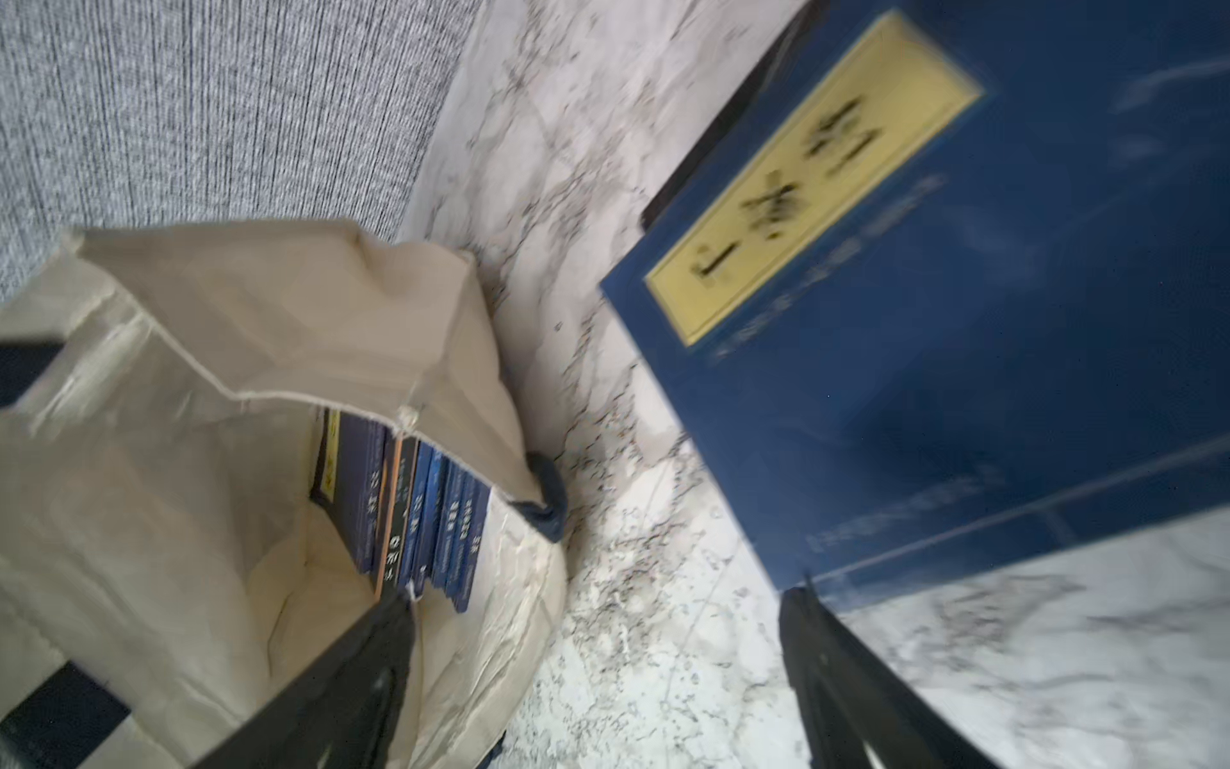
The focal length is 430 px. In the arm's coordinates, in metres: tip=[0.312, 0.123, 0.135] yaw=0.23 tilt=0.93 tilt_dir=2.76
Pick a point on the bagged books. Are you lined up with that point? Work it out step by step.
Bagged books: at (412, 520)
Where the gripper would land if lowered vertically: (736, 555)
Gap right in the image ≈ -0.272 m
Gap up in the image ≈ -0.051 m (measured parallel to the ground, though from here the point appears above the landing spot)
Image right, in the arm's axes = (cos(yaw), sin(yaw)) = (cos(0.23), sin(0.23)) = (0.974, 0.228)
Image up, in the arm's axes = (-sin(yaw), cos(yaw)) = (-0.228, 0.974)
Move = gap right · image right + gap up · image up = -0.272 · (0.974, 0.228) + (-0.051) · (-0.228, 0.974) = (-0.253, -0.112) m
New position = tip + move = (0.312, 0.123) + (-0.253, -0.112) = (0.059, 0.011) m
Distance to move = √((-0.253)² + (-0.112)²) = 0.277 m
Lined up (within 0.02 m)? 0.277 ≥ 0.02, so no
